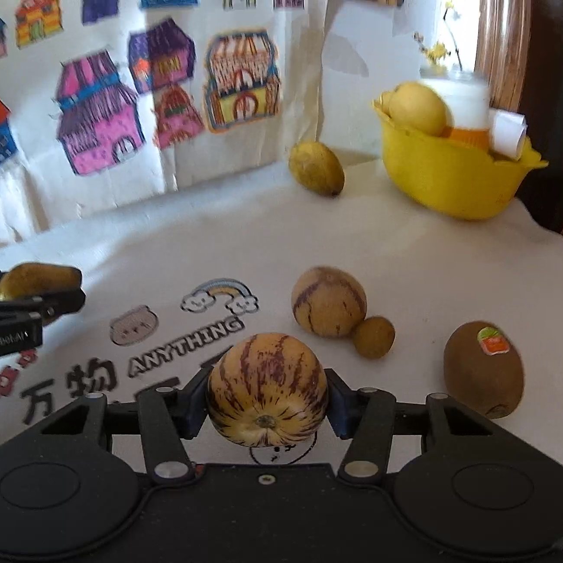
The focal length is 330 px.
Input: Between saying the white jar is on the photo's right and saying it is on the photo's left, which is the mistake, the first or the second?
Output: The second
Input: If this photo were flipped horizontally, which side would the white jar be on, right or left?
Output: Left
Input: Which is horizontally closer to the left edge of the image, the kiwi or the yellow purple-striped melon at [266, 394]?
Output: The yellow purple-striped melon
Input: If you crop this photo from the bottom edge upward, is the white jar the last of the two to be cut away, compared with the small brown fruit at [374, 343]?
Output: Yes
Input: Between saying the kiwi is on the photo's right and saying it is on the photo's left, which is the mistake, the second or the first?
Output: The second
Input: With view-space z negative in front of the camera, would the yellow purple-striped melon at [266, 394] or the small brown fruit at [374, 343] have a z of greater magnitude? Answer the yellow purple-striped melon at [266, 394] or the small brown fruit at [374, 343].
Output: The small brown fruit
